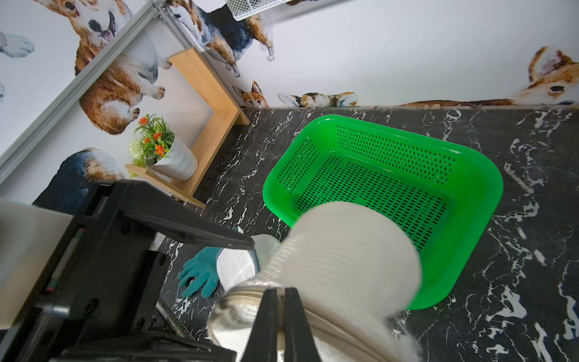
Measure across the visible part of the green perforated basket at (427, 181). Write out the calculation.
True size ~ 38.5 cm
Edges: (301, 131), (472, 249)
Size in the image = sqrt((472 - 301)**2 + (249 - 131)**2) = 208 px
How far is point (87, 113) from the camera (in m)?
0.570
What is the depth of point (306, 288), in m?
0.104
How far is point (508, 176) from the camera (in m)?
0.368
